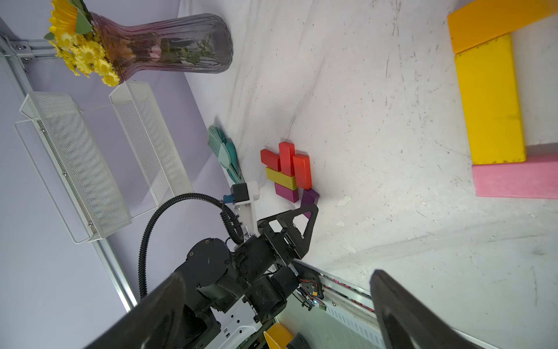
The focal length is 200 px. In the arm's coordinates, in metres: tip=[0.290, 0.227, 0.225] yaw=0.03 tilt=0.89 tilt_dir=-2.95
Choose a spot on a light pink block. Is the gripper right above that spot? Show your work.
Light pink block: pixel (495, 185)
Going straight down, the gripper lands at: (432, 148)
Error right in the picture ~ 0.054 m
Error up in the picture ~ -0.008 m
Picture right, in the arm's axes = (cos(yaw), sin(yaw)) = (cos(0.03), sin(0.03)) = (1.000, 0.030)
Picture up, in the arm's axes = (-sin(yaw), cos(yaw)) = (-0.030, 1.000)
Move = error right * picture right + error up * picture up = 0.054 * (1.000, 0.030) + (-0.008) * (-0.030, 1.000) = (0.054, -0.006) m
New position = tip + move = (0.290, 0.227) + (0.054, -0.006) = (0.344, 0.221) m
Distance to move = sqrt(0.054**2 + (-0.006)**2) = 0.054 m
Lined up (within 0.02 m)? 0.054 >= 0.02, so no
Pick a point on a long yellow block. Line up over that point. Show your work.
Long yellow block: pixel (485, 63)
Going straight down, the gripper lands at: (432, 148)
Error right in the picture ~ 0.010 m
Error up in the picture ~ 0.078 m
Picture right, in the arm's axes = (cos(yaw), sin(yaw)) = (cos(0.03), sin(0.03)) = (1.000, 0.030)
Picture up, in the arm's axes = (-sin(yaw), cos(yaw)) = (-0.030, 1.000)
Move = error right * picture right + error up * picture up = 0.010 * (1.000, 0.030) + 0.078 * (-0.030, 1.000) = (0.008, 0.078) m
New position = tip + move = (0.290, 0.227) + (0.008, 0.078) = (0.298, 0.305) m
Distance to move = sqrt(0.008**2 + 0.078**2) = 0.078 m
Lined up before the move (within 0.02 m)? 0.078 >= 0.02, so no
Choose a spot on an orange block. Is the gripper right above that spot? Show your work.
Orange block: pixel (301, 160)
Going straight down, the gripper lands at: (432, 148)
Error right in the picture ~ -0.167 m
Error up in the picture ~ -0.084 m
Picture right, in the arm's axes = (cos(yaw), sin(yaw)) = (cos(0.03), sin(0.03)) = (1.000, 0.030)
Picture up, in the arm's axes = (-sin(yaw), cos(yaw)) = (-0.030, 1.000)
Move = error right * picture right + error up * picture up = -0.167 * (1.000, 0.030) + (-0.084) * (-0.030, 1.000) = (-0.164, -0.089) m
New position = tip + move = (0.290, 0.227) + (-0.164, -0.089) = (0.126, 0.138) m
Distance to move = sqrt((-0.164)**2 + (-0.089)**2) = 0.187 m
Lined up (within 0.02 m)? 0.187 >= 0.02, so no
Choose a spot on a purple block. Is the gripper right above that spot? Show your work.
Purple block: pixel (283, 192)
Going straight down, the gripper lands at: (432, 148)
Error right in the picture ~ -0.208 m
Error up in the picture ~ -0.177 m
Picture right, in the arm's axes = (cos(yaw), sin(yaw)) = (cos(0.03), sin(0.03)) = (1.000, 0.030)
Picture up, in the arm's axes = (-sin(yaw), cos(yaw)) = (-0.030, 1.000)
Move = error right * picture right + error up * picture up = -0.208 * (1.000, 0.030) + (-0.177) * (-0.030, 1.000) = (-0.203, -0.183) m
New position = tip + move = (0.290, 0.227) + (-0.203, -0.183) = (0.087, 0.044) m
Distance to move = sqrt((-0.203)**2 + (-0.183)**2) = 0.273 m
Lined up (within 0.02 m)? 0.273 >= 0.02, so no
